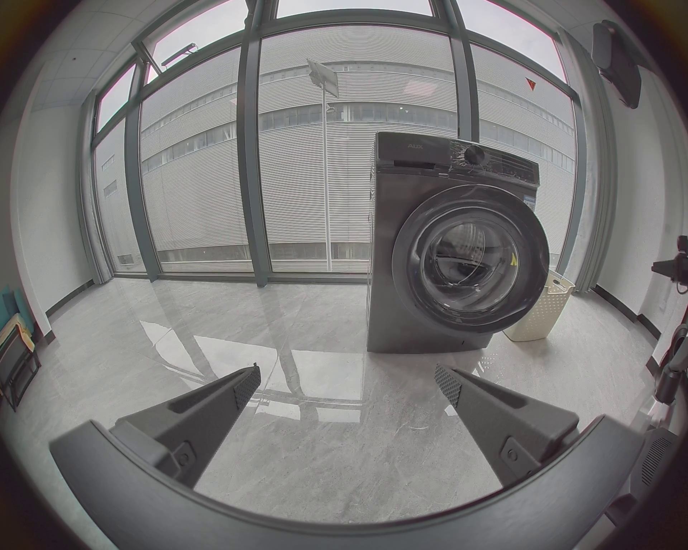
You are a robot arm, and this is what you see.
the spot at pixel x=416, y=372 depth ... 0.675 meters.
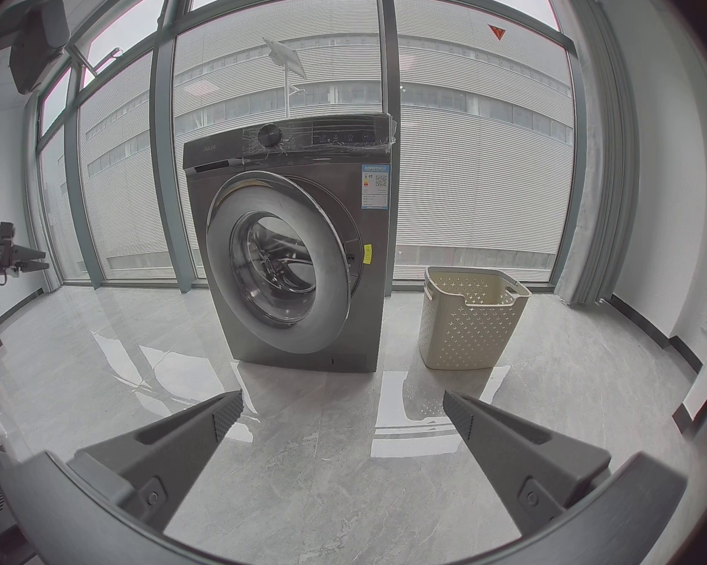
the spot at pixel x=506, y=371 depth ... 0.759 meters.
